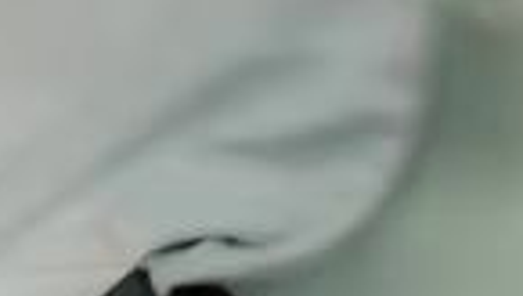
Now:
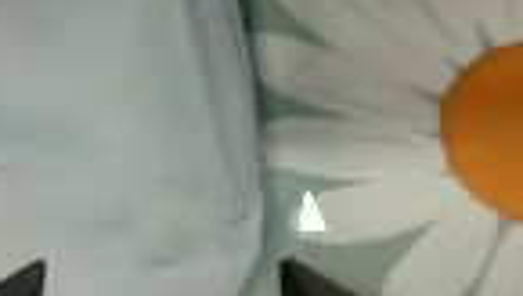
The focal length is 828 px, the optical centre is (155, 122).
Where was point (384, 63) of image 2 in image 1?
out of view
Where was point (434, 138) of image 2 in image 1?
out of view
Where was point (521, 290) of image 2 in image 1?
out of view
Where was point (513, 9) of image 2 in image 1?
out of view
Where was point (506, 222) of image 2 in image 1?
out of view
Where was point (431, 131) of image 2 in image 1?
out of view
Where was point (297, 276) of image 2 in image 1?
on the gripper
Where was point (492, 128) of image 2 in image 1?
out of view
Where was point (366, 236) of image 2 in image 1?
out of view
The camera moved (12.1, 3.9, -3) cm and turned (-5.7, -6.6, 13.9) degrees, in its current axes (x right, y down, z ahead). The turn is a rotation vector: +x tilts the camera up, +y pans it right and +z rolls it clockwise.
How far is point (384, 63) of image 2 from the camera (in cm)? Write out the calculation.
In image 1: out of view, so can't triangulate
Depth by eye ≈ 15.5 cm
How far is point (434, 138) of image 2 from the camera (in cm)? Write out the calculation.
In image 1: out of view, so can't triangulate
Depth by eye ≈ 15.8 cm
